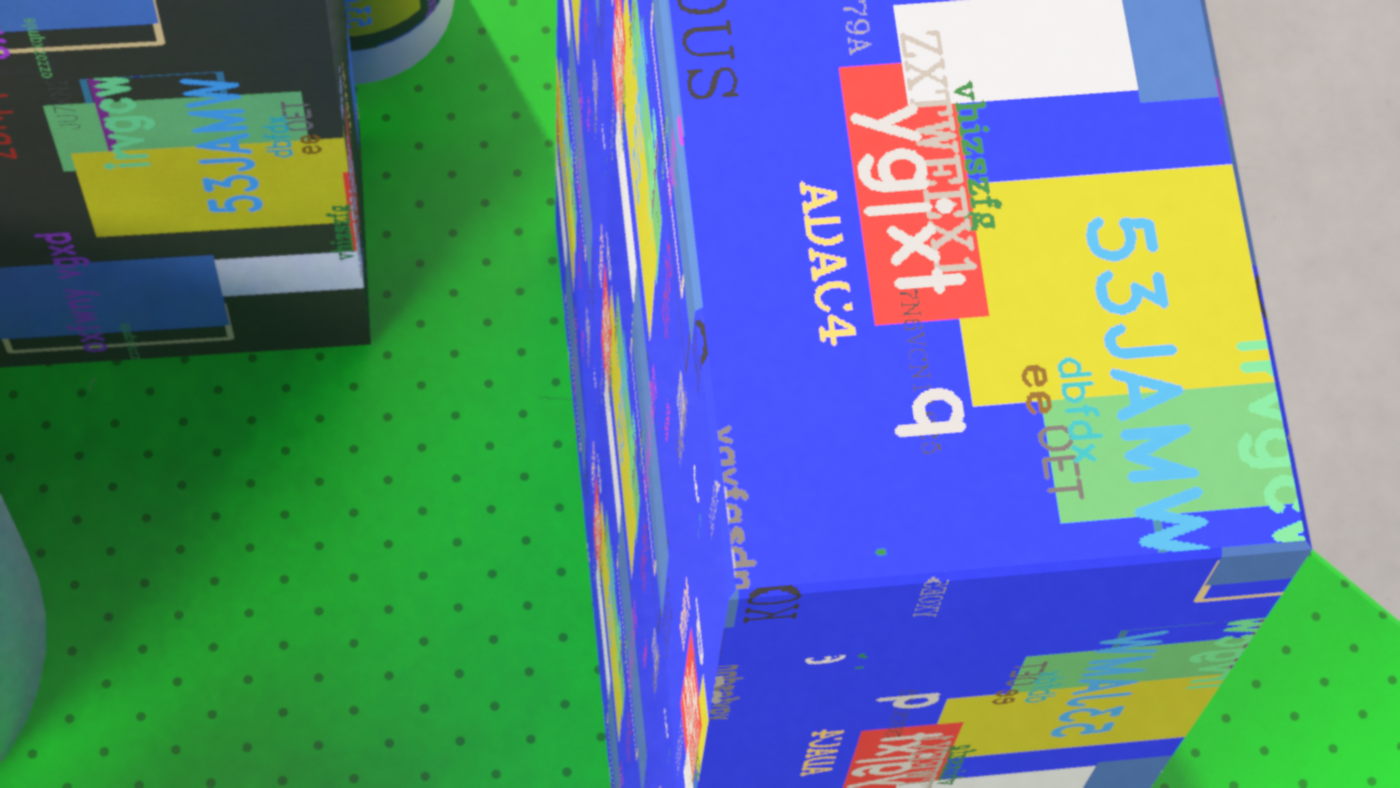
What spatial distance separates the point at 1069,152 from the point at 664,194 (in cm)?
4.9

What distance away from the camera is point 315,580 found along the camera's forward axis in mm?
631

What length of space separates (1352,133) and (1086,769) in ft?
4.340

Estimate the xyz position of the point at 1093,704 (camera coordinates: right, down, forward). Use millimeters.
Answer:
(47, 37, 361)

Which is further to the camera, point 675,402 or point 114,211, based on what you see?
point 114,211

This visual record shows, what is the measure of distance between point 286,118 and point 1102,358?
0.869 feet

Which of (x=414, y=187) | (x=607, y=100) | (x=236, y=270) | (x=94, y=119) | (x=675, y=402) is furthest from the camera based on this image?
(x=414, y=187)

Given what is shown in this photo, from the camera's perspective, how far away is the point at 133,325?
2.071 feet

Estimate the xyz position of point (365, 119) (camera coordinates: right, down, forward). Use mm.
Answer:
(-74, -61, 673)

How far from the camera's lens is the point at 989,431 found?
1.043 ft

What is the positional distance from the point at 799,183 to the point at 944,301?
0.067ft

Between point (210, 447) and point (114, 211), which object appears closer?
point (114, 211)

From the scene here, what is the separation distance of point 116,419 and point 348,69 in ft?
0.302

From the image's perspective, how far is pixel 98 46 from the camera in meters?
0.525

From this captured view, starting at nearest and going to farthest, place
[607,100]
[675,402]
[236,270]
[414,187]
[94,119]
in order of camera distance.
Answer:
[675,402] < [607,100] < [94,119] < [236,270] < [414,187]

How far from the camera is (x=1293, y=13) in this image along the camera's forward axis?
1688 mm

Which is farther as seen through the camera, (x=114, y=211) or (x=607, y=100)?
(x=114, y=211)

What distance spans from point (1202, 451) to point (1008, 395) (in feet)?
0.069

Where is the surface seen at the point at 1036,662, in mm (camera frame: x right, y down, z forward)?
(38, 30, 342)

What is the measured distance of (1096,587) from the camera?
31.9 centimetres

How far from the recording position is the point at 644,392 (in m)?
0.415

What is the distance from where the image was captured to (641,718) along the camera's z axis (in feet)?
1.593

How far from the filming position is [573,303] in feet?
1.994
